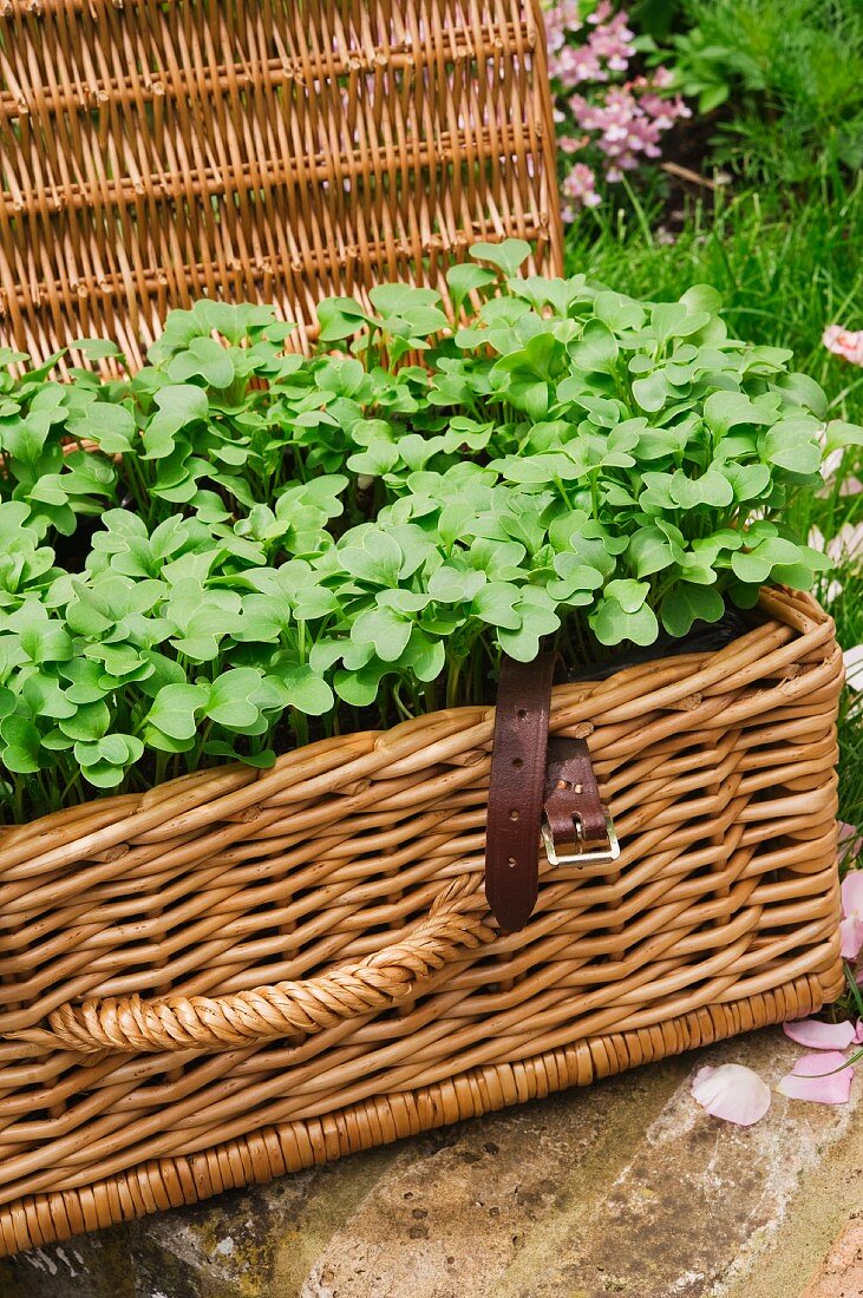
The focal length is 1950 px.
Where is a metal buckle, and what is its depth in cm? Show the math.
Position in the image: (579, 839)
Opposite edges: (546, 846), (618, 843)
Size in the image = sqrt((618 - 546)^2 + (846 - 843)^2) = 72 px
Actual size ≈ 3.2 cm
Depth = focal length * actual size / size in the image = 1950 * 3.2 / 72 = 86.7 cm
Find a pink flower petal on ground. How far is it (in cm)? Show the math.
Position in the image: (819, 1079)
Opposite edges: (776, 1086), (852, 1074)
Size in the image = sqrt((852 - 776)^2 + (1086 - 1074)^2) = 77 px
Actual size ≈ 3.8 cm
Depth = focal length * actual size / size in the image = 1950 * 3.8 / 77 = 96.2 cm
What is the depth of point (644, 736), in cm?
87.2
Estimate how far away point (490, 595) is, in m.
0.834
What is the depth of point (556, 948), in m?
0.913
